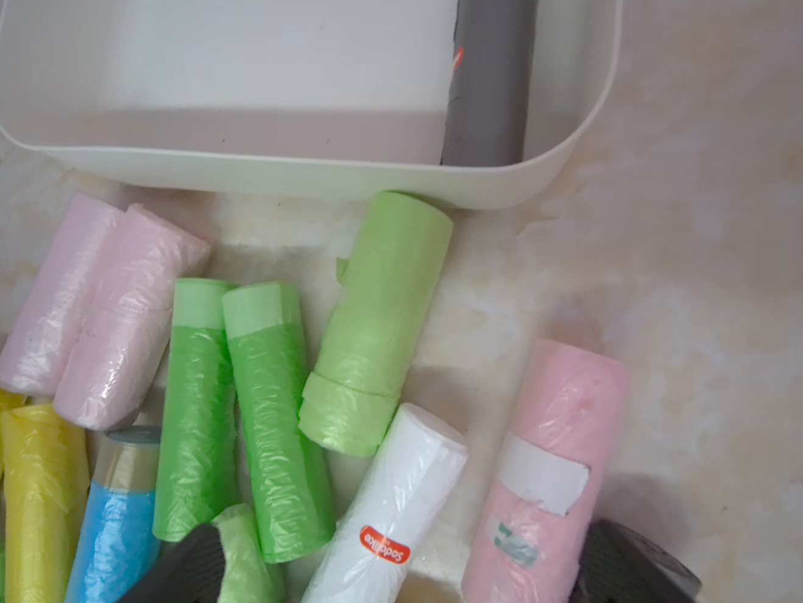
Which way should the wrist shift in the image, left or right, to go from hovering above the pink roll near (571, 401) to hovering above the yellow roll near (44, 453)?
Left.

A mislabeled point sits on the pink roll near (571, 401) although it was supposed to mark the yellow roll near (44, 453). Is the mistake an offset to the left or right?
Right.

